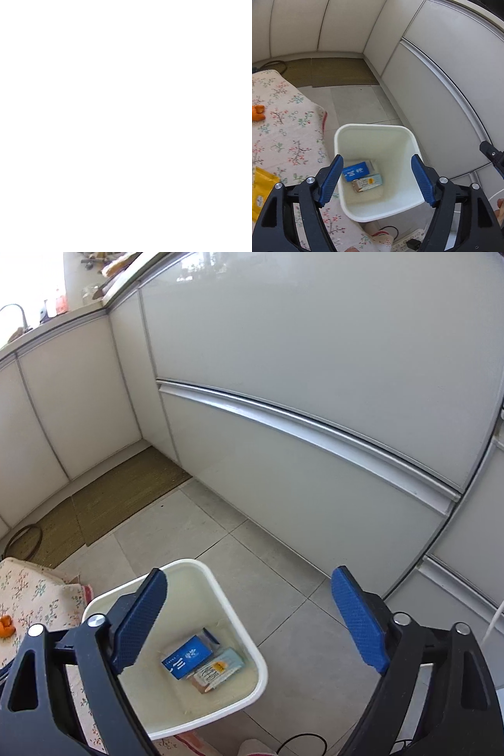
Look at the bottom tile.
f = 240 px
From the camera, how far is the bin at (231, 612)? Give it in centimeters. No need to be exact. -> I'd estimate 27 cm.
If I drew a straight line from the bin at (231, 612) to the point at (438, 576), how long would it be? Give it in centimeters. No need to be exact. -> It comes to 30 cm.
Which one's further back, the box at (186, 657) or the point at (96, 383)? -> That would be the point at (96, 383).
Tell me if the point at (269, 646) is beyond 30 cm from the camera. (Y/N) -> Y
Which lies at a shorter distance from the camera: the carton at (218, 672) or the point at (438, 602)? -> The point at (438, 602), it seems.
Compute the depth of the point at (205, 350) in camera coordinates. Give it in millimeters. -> Its depth is about 373 mm.
